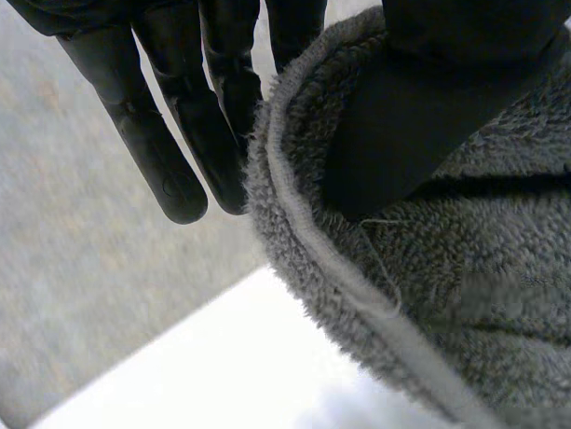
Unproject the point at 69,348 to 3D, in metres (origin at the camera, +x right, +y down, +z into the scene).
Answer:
(-0.340, 0.211, 0.568)

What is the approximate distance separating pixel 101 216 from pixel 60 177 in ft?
0.277

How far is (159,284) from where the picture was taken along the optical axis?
1.964ft

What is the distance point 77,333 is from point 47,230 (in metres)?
0.168

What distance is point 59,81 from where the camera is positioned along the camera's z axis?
54.9 centimetres

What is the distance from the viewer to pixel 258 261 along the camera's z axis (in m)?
0.637

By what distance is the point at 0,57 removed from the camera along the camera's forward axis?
52.8 centimetres

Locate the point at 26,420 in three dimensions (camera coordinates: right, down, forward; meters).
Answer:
(-0.398, 0.316, 0.553)

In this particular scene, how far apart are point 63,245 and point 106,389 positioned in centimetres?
22.4

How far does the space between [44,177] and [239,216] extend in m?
0.305

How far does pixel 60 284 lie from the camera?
56.1 centimetres

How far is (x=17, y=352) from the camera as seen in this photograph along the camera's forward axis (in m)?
0.550

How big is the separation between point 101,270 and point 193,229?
0.514 ft

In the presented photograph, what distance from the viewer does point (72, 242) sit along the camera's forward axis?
1.847 feet

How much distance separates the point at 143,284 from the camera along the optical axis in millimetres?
592

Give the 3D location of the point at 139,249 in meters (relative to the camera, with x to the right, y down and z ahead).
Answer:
(-0.237, 0.057, 0.588)

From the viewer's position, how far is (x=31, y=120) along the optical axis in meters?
0.542

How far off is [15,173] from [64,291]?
192 mm
